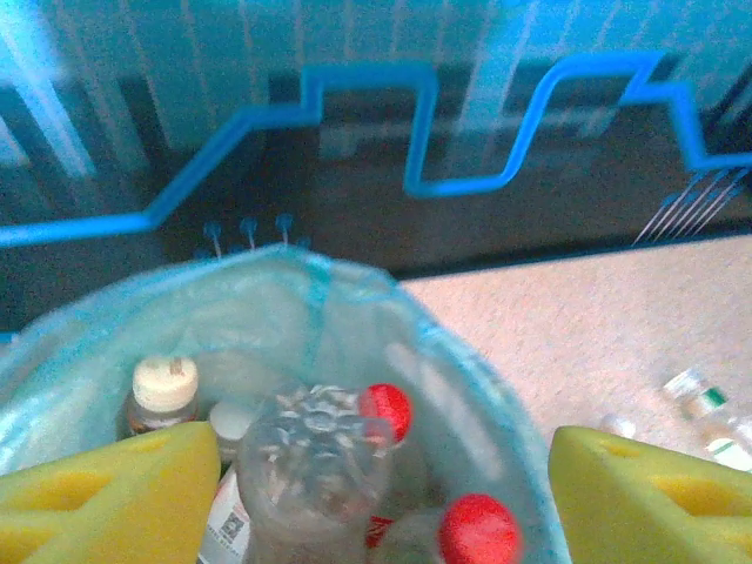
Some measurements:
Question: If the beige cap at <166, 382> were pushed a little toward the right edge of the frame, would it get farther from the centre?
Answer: no

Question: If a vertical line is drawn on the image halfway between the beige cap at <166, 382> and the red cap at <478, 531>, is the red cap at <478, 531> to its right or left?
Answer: right

